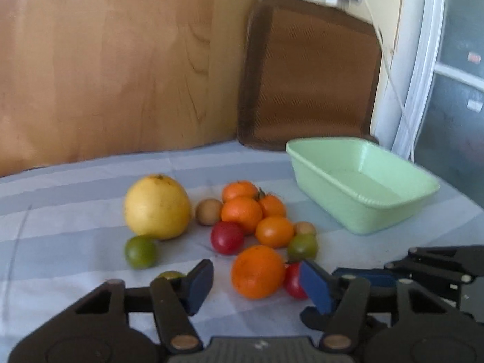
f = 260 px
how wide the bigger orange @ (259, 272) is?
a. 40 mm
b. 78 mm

a. 40 mm

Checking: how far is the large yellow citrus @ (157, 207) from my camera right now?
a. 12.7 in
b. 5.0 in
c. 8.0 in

c. 8.0 in

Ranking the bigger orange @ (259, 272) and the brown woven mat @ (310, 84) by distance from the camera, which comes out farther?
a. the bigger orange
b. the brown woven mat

b. the brown woven mat

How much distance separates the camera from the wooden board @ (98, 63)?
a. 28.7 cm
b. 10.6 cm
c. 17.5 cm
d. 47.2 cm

a. 28.7 cm

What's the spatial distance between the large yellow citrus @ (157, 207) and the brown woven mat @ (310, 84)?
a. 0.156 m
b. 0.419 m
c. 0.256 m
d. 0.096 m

b. 0.419 m

